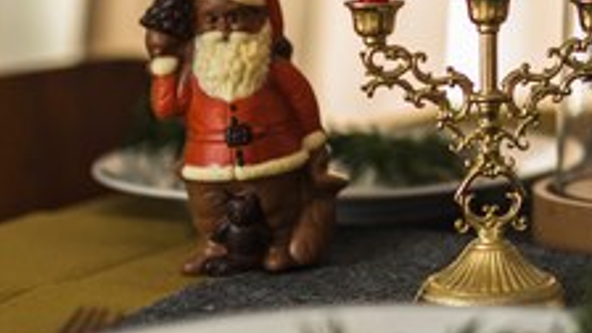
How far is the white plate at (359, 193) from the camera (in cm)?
110.9
